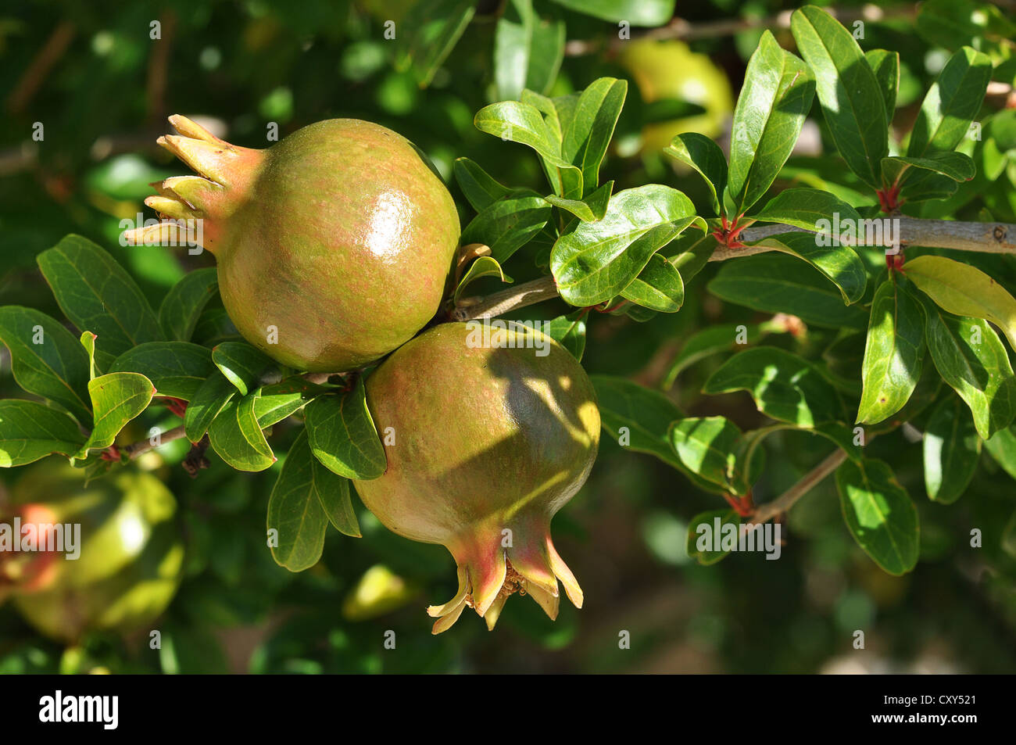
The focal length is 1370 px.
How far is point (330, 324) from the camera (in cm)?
34.8
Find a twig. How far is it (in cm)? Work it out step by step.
Pixel: (798, 489)
Edges: (752, 522), (846, 453)
Size in the image = sqrt((846 - 752)**2 + (522 - 453)**2) = 117 px
Physical size ~ 3.9 cm
Depth = focal length * physical size / size in the image = 1370 * 3.9 / 117 = 45.7 cm
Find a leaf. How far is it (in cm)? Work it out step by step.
Pixel: (765, 122)
Edges: (741, 213), (785, 51)
Size in the image = sqrt((785 - 741)**2 + (213 - 51)**2) = 168 px
Physical size ~ 4.7 cm
Depth = focal length * physical size / size in the image = 1370 * 4.7 / 168 = 38.3 cm
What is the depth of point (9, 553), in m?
0.492
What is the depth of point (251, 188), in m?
0.350
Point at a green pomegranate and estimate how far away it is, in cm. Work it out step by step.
Pixel: (315, 238)
Edges: (166, 180), (443, 290)
Size in the image = sqrt((443 - 166)**2 + (290 - 180)**2) = 298 px
Physical size ~ 7.6 cm
Depth = focal length * physical size / size in the image = 1370 * 7.6 / 298 = 34.9 cm
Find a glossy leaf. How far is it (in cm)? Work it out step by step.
Pixel: (846, 91)
Edges: (811, 5), (880, 186)
Size in the image = sqrt((880 - 811)**2 + (186 - 5)**2) = 194 px
Physical size ~ 5.8 cm
Depth = focal length * physical size / size in the image = 1370 * 5.8 / 194 = 41.0 cm
